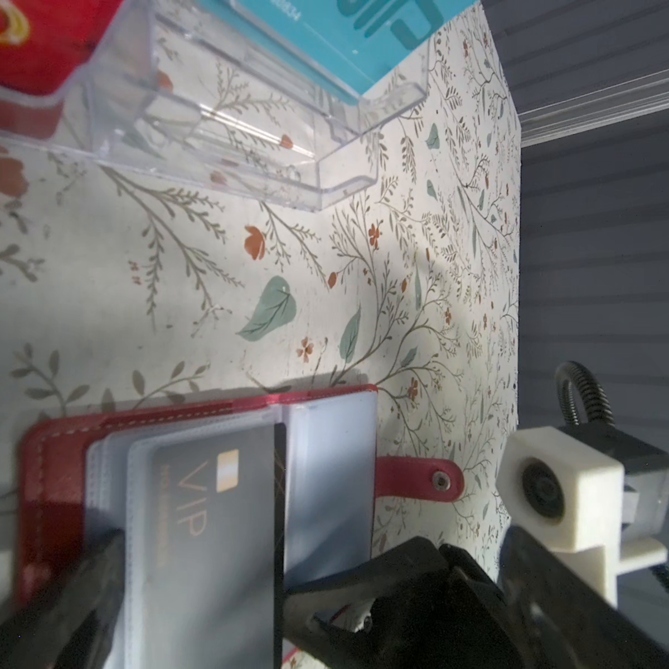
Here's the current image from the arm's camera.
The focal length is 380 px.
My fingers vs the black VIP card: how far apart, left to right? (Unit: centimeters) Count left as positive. +2.8
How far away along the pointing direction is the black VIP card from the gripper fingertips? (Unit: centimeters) 1.7
